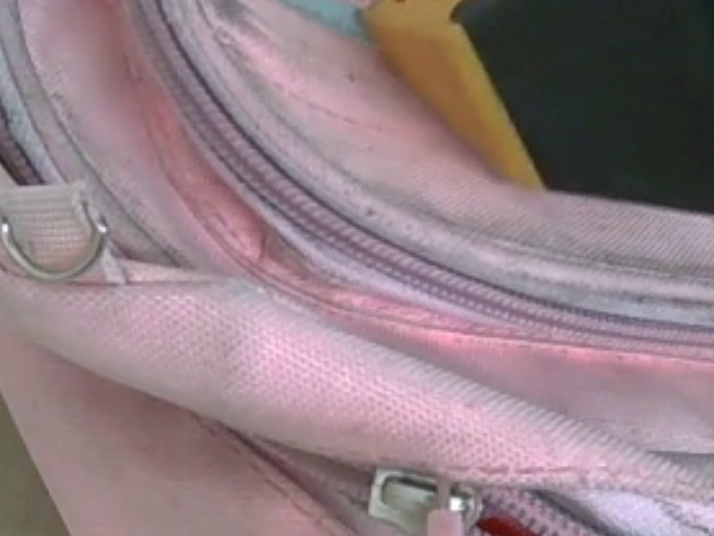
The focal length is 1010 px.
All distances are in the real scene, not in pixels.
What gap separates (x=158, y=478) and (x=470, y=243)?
57 mm

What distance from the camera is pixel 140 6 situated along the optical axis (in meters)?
0.152

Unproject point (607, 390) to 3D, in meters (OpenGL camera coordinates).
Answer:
(0.041, -0.020, -0.161)

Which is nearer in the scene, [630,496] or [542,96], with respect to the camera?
[630,496]

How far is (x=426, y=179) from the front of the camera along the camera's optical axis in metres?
0.154

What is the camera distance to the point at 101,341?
0.125 m

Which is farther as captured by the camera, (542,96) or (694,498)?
(542,96)

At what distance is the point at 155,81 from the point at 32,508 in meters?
0.099

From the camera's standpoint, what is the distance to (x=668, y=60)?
132mm

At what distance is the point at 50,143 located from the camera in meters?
0.143

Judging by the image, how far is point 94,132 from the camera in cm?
14.7

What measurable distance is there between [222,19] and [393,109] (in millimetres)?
29

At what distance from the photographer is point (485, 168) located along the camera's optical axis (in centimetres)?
16.0

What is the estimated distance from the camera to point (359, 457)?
0.122 meters

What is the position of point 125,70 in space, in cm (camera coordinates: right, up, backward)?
(-3.5, 3.0, -15.5)

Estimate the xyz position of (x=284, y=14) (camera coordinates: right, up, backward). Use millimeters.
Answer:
(-11, 40, -159)

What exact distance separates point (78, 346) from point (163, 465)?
0.092 ft

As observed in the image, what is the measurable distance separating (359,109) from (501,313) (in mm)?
38

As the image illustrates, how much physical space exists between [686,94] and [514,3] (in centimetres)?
2.7

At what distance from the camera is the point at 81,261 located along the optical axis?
0.412 ft
